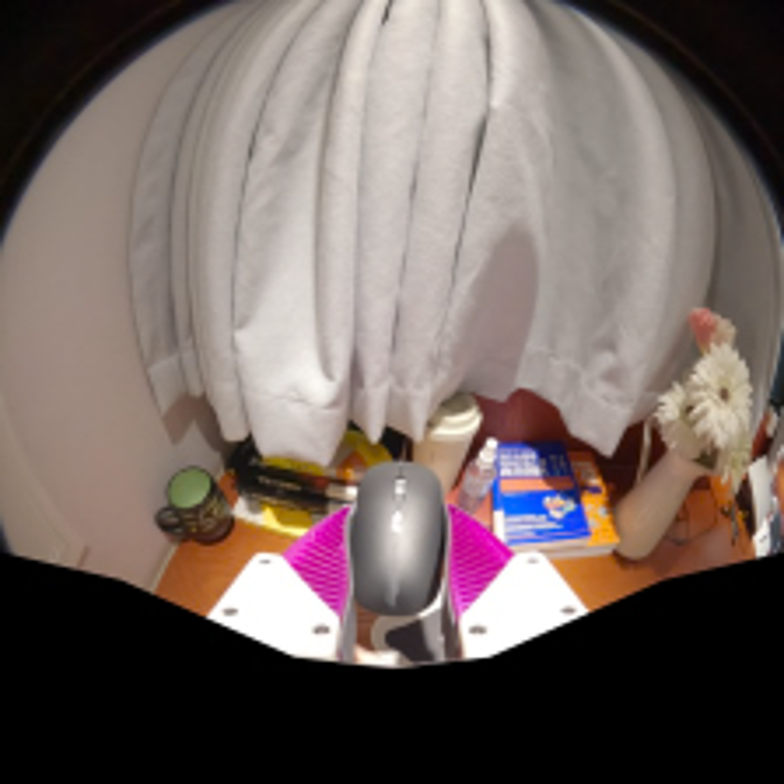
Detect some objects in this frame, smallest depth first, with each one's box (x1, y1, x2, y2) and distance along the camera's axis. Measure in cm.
- dark green mug: [154, 466, 234, 542]; 32.9 cm
- white cup: [413, 392, 483, 494]; 36.3 cm
- clear spray bottle: [458, 438, 497, 514]; 38.7 cm
- blue and orange book: [494, 441, 592, 550]; 41.2 cm

